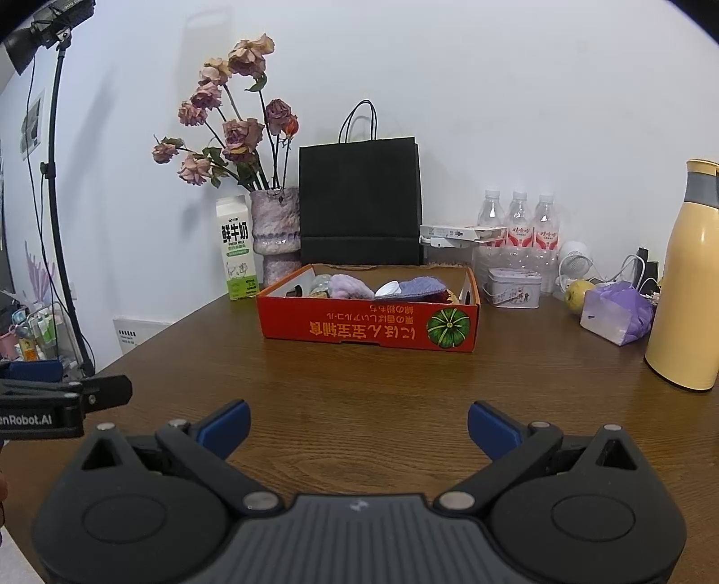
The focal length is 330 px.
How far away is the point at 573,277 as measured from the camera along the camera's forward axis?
2.014 feet

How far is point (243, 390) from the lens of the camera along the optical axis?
378 millimetres

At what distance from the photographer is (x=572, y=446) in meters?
0.074

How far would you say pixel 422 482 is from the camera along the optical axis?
243mm

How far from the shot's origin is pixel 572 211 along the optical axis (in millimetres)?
613

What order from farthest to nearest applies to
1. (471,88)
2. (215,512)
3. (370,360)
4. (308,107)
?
1. (308,107)
2. (471,88)
3. (370,360)
4. (215,512)

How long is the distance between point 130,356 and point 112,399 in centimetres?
41.2

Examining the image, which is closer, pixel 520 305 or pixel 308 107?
pixel 520 305

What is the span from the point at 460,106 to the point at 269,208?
47.9cm

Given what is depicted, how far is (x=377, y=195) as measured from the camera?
617mm

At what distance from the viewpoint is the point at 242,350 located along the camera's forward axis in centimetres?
48.4

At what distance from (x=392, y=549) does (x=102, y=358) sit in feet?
5.835

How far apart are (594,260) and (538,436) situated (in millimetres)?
771

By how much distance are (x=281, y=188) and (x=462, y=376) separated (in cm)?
52.5

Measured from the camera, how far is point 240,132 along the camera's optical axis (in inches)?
20.76

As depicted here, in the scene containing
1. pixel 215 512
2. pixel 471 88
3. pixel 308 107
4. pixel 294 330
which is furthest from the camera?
pixel 308 107

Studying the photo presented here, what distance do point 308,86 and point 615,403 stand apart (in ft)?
2.844

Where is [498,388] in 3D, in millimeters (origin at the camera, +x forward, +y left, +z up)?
(359, -159, -74)

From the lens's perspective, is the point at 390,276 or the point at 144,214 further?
the point at 144,214

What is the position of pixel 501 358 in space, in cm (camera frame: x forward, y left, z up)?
(42.4, -19.0, -4.6)

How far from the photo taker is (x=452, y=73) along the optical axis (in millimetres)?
566

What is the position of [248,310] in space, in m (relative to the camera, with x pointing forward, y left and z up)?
(0.651, 0.226, 0.028)

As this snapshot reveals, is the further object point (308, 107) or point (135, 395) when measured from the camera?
point (308, 107)
